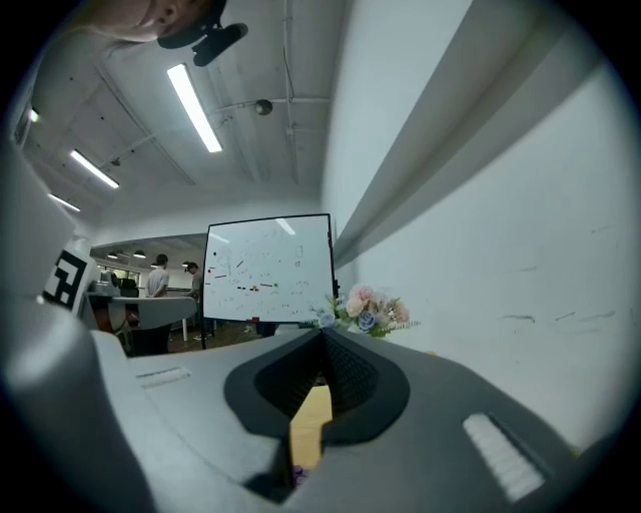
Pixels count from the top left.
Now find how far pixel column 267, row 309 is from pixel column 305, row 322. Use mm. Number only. 309
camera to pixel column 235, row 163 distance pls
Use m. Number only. 2.327
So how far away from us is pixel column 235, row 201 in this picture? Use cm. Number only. 255.0
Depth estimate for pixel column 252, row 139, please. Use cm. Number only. 178.3
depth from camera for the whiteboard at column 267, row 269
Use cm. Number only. 115.3
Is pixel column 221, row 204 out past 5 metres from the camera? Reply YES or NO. NO
